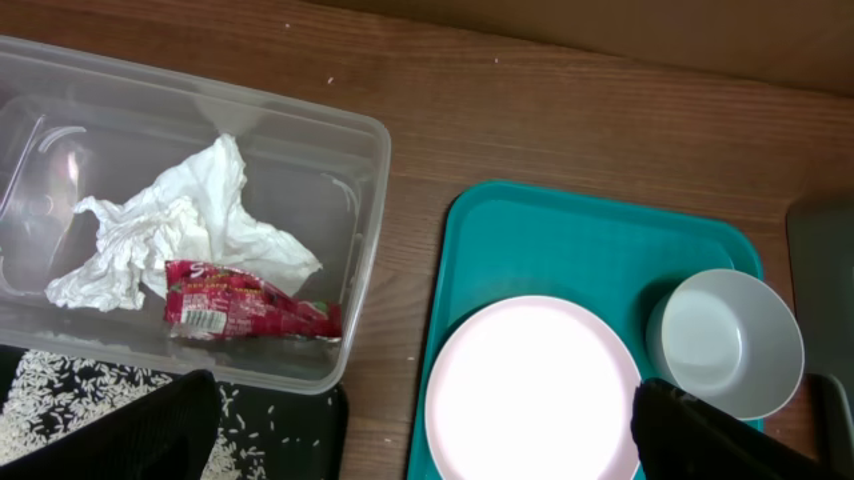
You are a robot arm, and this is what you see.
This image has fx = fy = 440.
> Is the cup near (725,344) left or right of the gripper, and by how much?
Roughly 272 mm right for the cup near (725,344).
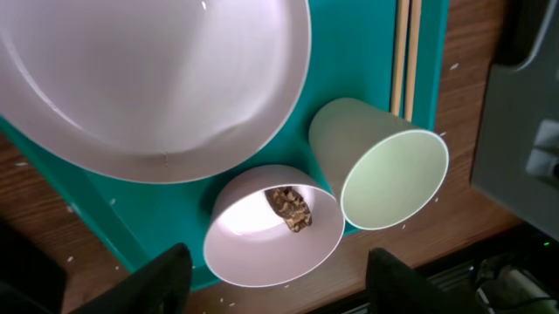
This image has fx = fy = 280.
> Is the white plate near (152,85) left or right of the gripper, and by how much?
Roughly 84 mm left for the white plate near (152,85).
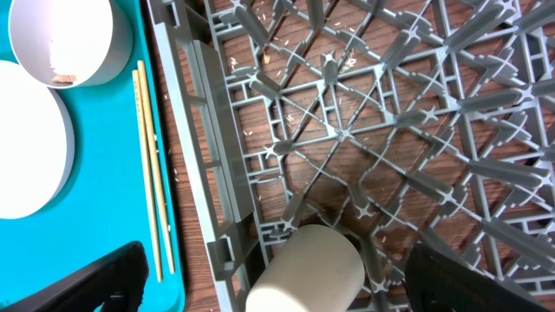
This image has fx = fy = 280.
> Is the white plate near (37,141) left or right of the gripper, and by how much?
Roughly 294 mm left for the white plate near (37,141).
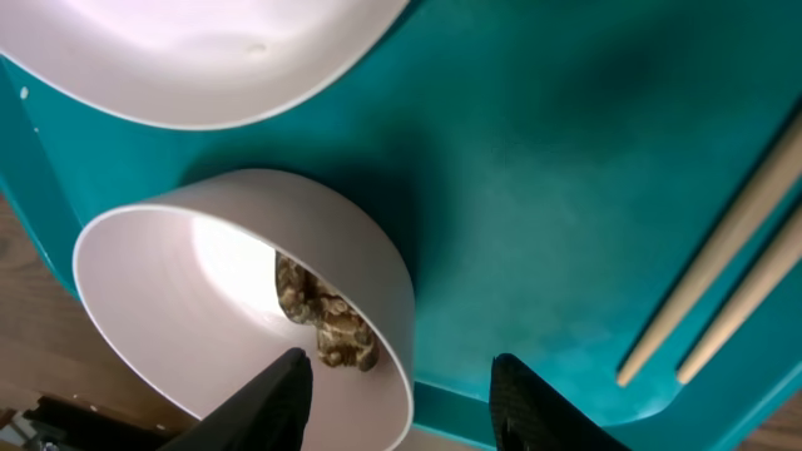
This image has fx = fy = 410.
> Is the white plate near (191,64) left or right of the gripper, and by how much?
Roughly 62 mm left for the white plate near (191,64).
